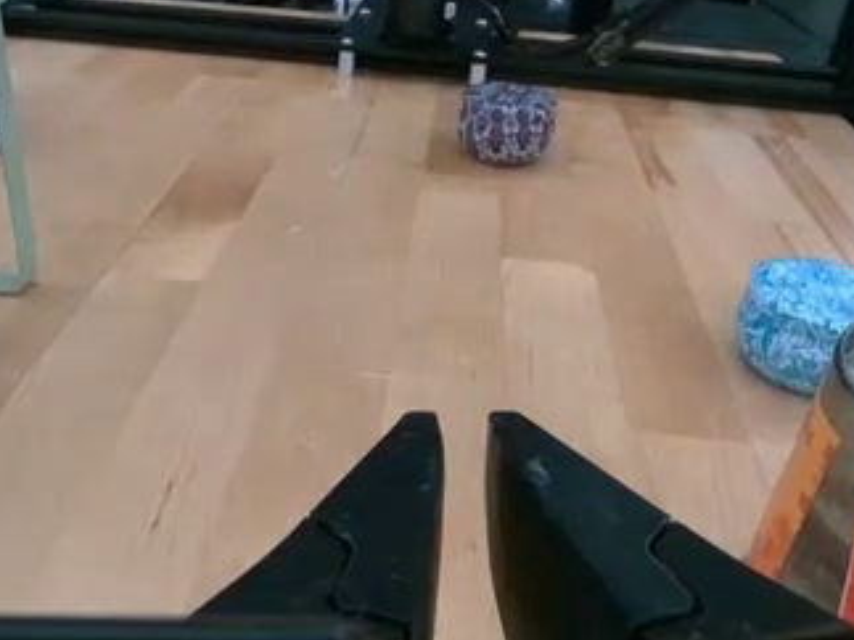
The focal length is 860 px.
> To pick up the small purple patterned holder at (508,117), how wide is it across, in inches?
2.3 inches
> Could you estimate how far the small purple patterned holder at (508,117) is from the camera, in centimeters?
52.8 centimeters
